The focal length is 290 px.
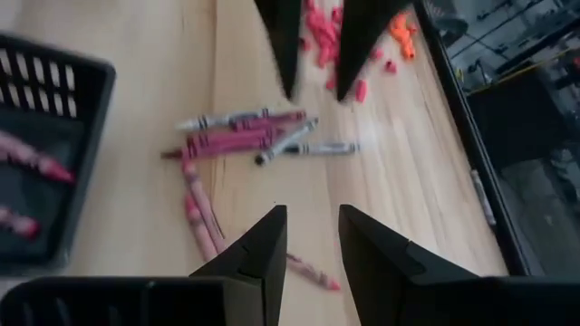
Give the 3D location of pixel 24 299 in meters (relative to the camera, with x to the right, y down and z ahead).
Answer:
(-0.032, 0.016, 0.035)

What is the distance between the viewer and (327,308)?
22.9 cm

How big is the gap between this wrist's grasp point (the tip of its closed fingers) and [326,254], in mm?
152

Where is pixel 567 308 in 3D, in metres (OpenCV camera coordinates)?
(0.035, 0.018, 0.036)

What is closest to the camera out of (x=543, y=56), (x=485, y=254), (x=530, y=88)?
(x=485, y=254)

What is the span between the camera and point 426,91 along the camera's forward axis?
0.457 metres

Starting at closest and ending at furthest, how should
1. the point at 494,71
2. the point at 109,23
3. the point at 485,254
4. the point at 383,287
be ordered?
1. the point at 383,287
2. the point at 109,23
3. the point at 485,254
4. the point at 494,71

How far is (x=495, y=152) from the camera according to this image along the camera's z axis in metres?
2.094

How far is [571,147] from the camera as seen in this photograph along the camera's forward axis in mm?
1787

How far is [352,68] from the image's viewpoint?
189 millimetres

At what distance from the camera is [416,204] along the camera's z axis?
336 millimetres

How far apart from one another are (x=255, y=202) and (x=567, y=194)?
114.09 inches

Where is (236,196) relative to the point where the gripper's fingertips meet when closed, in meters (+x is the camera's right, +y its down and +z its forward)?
(-0.050, 0.006, 0.119)

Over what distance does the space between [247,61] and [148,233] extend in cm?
18.7

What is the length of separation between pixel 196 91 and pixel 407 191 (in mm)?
250

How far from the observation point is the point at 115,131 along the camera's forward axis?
201 mm

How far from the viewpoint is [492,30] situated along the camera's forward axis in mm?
3383

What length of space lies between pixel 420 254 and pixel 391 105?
1.167 feet

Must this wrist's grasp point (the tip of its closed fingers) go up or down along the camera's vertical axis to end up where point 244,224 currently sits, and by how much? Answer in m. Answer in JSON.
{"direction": "down", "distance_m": 0.026}

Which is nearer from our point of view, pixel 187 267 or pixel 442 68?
pixel 187 267

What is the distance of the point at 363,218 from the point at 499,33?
4.340 m

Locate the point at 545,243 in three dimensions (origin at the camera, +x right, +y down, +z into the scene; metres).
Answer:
(1.883, 0.572, 2.122)

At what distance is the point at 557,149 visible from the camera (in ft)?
5.986

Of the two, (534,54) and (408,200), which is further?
(534,54)

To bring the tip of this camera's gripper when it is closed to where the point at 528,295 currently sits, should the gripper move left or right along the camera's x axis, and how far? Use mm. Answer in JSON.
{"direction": "right", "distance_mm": 19}

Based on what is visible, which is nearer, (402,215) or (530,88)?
(402,215)

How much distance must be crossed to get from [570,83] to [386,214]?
2.798 meters
